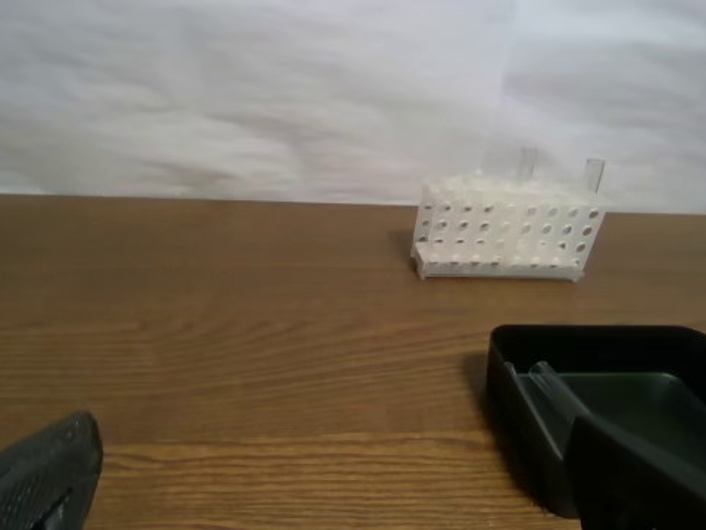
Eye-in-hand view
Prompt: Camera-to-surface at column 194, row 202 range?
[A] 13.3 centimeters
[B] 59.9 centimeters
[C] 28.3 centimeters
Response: B

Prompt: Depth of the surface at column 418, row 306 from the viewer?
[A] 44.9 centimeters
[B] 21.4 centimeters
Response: A

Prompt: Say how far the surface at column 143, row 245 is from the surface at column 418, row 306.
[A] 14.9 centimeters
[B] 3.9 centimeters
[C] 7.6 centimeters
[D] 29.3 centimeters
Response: D

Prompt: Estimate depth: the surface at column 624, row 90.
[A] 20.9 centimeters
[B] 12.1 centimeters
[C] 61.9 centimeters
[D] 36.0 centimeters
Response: C

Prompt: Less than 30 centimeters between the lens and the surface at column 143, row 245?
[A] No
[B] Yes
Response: A

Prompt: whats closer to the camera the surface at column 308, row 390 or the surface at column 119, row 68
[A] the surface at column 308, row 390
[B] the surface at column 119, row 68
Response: A

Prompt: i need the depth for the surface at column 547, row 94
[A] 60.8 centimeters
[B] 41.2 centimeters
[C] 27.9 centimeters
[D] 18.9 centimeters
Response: A

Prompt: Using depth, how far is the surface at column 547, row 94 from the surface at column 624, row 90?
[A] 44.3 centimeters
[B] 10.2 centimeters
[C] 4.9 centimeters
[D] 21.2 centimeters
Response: B

